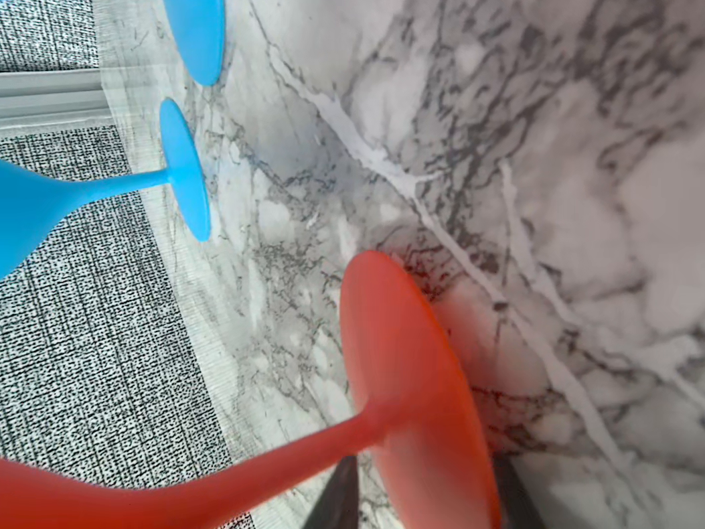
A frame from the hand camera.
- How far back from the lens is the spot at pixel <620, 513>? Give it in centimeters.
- The depth is 6.8 centimeters.
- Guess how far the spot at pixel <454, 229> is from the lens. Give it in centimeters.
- 8.0 centimeters or so.
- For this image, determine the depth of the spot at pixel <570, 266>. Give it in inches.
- The spot at pixel <570, 266> sits about 2.4 inches away.
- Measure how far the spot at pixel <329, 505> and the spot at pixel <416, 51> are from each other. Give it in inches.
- Just about 3.1 inches.
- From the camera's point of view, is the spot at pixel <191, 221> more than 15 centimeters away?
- Yes
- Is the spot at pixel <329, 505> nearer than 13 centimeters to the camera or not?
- Yes
